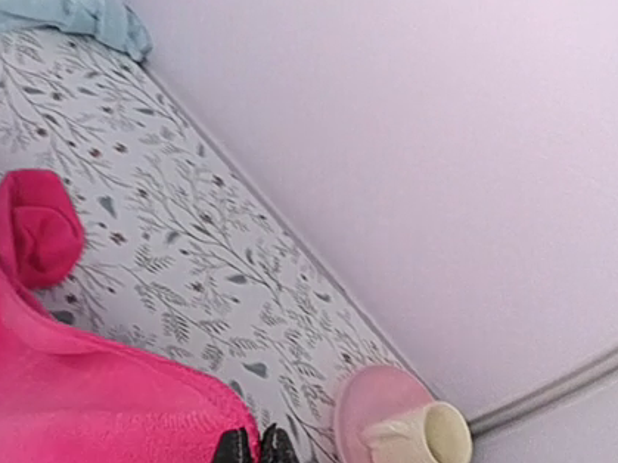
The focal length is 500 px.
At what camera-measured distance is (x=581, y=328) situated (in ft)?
1.928

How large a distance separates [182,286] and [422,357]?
0.376 metres

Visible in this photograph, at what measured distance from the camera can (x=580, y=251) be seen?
1.822 ft

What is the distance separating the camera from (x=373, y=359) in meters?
0.677

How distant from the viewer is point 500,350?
0.657m

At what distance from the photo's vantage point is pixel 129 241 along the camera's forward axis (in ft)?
1.797

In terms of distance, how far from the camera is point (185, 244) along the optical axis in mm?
596

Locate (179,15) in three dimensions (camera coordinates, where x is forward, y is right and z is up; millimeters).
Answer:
(692, -192, 326)

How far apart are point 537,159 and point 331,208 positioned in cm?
29.0

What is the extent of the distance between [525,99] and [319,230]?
0.340 meters

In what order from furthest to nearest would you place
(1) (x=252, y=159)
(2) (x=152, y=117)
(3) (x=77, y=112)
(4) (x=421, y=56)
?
1. (1) (x=252, y=159)
2. (2) (x=152, y=117)
3. (3) (x=77, y=112)
4. (4) (x=421, y=56)

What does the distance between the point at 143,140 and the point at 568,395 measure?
0.682 meters

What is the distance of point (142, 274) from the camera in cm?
53.3

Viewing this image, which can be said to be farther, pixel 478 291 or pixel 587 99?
pixel 478 291

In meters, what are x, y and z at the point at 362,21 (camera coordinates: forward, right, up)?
(0.575, 0.069, 0.254)

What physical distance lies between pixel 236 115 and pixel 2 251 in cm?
40.3

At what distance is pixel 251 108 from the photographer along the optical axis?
2.288ft

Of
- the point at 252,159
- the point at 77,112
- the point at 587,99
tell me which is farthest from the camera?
the point at 252,159

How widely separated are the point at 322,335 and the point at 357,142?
25.4 cm

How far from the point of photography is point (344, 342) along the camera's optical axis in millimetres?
665

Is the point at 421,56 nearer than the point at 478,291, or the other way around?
the point at 421,56

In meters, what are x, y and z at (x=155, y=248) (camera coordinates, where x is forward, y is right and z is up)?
(0.564, -0.177, -0.021)

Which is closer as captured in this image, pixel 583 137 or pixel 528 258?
pixel 583 137
